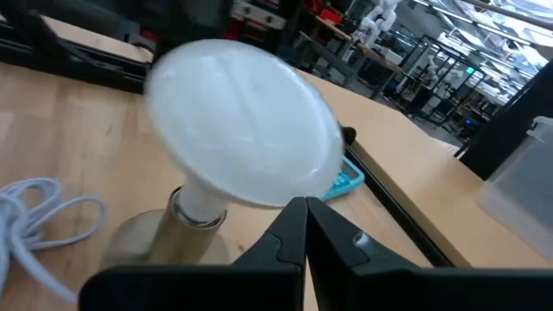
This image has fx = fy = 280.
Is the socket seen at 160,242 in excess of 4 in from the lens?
yes
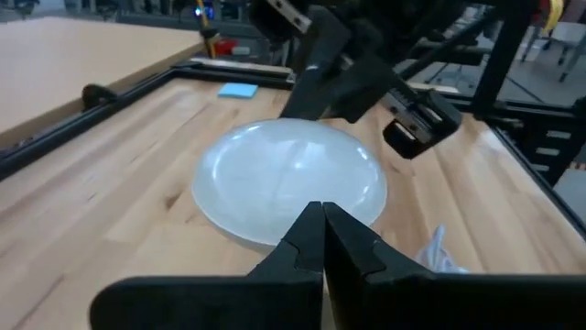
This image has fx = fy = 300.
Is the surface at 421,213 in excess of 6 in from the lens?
yes
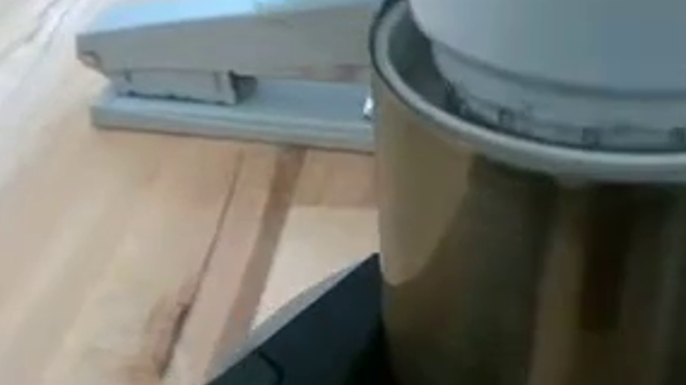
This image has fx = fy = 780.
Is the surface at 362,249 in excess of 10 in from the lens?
no
